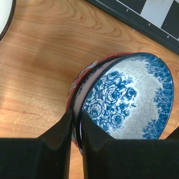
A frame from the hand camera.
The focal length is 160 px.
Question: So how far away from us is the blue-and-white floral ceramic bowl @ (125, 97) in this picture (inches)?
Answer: The depth of the blue-and-white floral ceramic bowl @ (125, 97) is 7.2 in.

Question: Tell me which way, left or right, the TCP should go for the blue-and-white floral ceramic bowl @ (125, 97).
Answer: With the gripper as reference, the blue-and-white floral ceramic bowl @ (125, 97) sits to the right.

